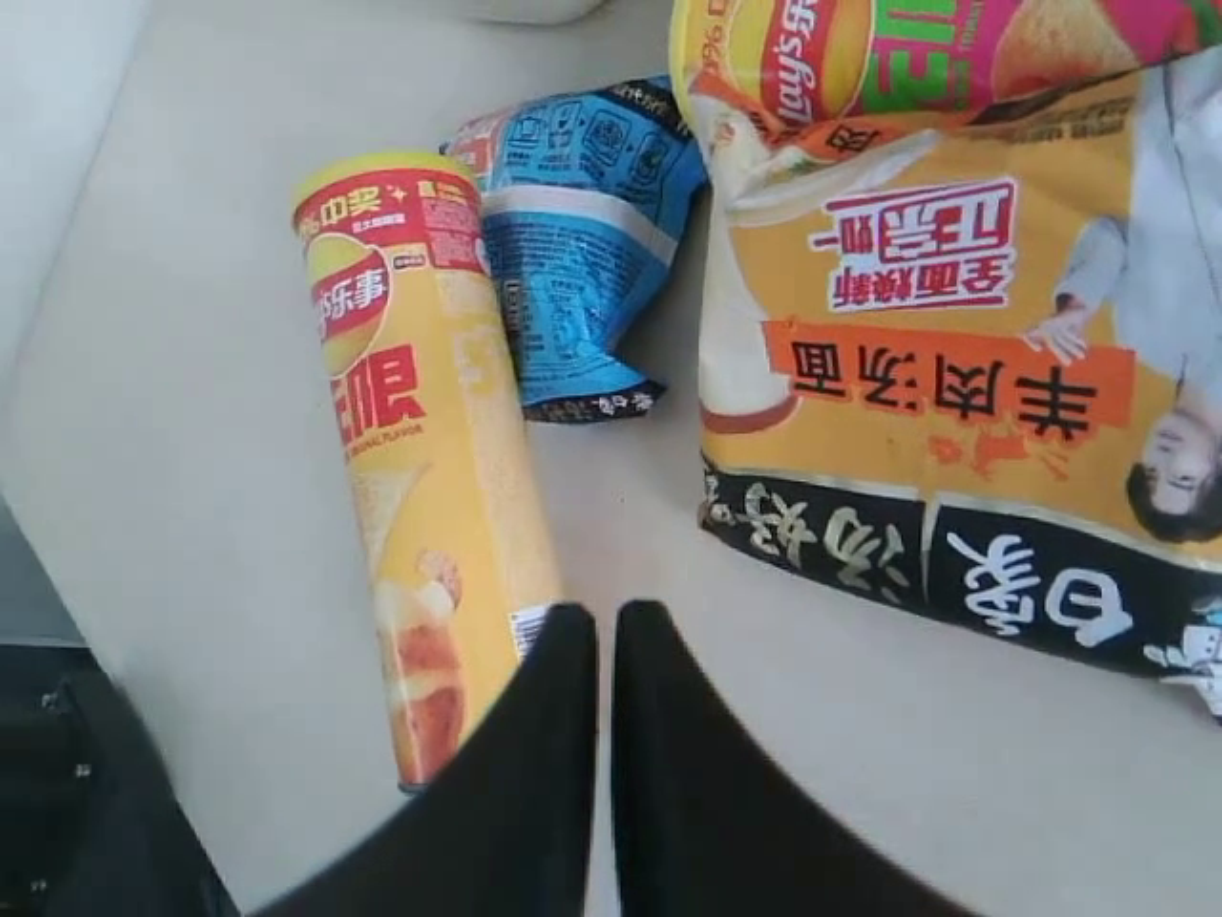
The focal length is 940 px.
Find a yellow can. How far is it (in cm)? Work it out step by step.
Position in the image: (430, 459)
Endpoints: (351, 479), (526, 446)
Apparent size = √((526 − 351)² + (479 − 446)²) = 178 px
True size ≈ 5.9 cm
Distance = focal length × true size ÷ apparent size = 940 × 5.9 ÷ 178 = 31.2 cm
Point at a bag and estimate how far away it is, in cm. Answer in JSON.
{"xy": [955, 363], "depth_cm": 21.0}
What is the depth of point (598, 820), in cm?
10.9
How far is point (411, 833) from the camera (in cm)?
6.9
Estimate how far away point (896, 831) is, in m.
0.26
